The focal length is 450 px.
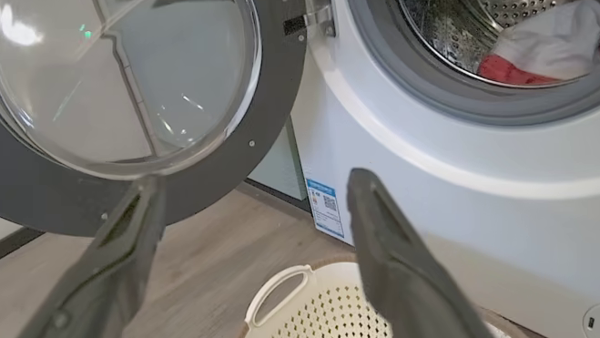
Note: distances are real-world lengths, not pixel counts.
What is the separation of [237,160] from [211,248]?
0.383 meters

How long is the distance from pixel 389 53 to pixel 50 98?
0.391 meters

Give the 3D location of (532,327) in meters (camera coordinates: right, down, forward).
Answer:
(0.297, 0.201, 0.626)

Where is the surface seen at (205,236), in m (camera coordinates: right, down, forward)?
(-0.200, 0.142, 0.948)

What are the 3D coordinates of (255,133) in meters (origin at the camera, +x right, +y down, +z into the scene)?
(-0.058, -0.046, 0.581)

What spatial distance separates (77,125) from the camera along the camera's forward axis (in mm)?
447

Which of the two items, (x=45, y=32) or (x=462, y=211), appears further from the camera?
(x=462, y=211)

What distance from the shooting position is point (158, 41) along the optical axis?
464 mm

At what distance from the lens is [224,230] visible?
952 millimetres

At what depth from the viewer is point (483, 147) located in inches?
21.15

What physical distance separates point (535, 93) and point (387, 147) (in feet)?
0.640

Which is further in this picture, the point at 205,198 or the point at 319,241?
the point at 319,241

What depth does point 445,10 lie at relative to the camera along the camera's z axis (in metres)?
0.755

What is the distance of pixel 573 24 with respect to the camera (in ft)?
1.835

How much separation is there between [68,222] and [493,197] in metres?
0.488

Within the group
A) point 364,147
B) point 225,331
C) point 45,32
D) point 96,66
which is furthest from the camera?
point 225,331

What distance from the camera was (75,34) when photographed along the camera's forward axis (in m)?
0.407

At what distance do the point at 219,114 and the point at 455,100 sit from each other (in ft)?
0.915

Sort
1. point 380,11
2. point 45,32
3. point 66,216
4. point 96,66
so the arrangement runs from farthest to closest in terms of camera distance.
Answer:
point 380,11 > point 66,216 > point 96,66 > point 45,32

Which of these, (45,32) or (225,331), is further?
(225,331)

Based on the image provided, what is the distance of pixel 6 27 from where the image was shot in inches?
14.51

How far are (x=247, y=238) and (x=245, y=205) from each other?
11.2 cm

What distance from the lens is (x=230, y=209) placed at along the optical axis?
39.82 inches
